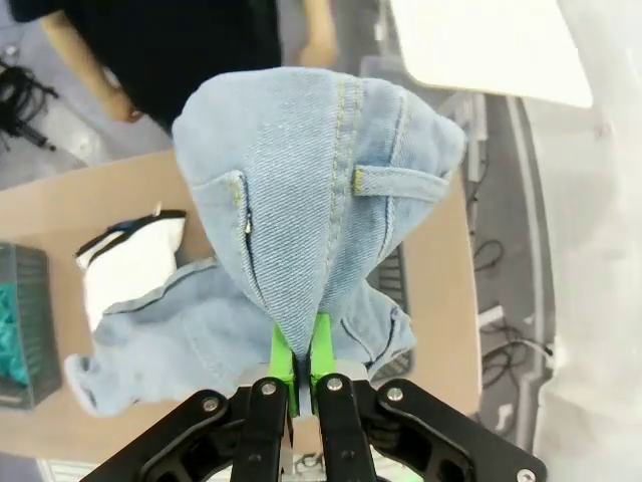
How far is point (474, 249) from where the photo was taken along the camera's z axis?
5.375 feet

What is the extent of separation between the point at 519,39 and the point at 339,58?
1.04m

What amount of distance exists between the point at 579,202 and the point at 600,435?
1.09 metres

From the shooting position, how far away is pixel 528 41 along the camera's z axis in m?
0.75

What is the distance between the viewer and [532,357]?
1.65 meters

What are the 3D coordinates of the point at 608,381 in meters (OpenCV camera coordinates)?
(1.264, 0.579, 1.171)

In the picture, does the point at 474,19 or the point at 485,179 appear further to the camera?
the point at 485,179

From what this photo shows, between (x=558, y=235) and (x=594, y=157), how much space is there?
0.44 meters

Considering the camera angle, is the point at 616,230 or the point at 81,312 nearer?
the point at 81,312

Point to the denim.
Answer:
(312, 181)

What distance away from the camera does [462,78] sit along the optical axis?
0.71m

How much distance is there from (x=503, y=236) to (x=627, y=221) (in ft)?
2.15

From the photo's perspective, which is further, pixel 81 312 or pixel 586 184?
pixel 586 184

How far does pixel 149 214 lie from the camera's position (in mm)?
613

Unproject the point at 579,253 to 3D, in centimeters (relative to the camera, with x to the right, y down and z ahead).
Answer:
(120.0, 2.0, 140.4)

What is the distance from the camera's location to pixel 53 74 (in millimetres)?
1394

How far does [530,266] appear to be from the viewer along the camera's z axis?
167.7 cm

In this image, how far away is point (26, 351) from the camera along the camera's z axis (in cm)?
46.3
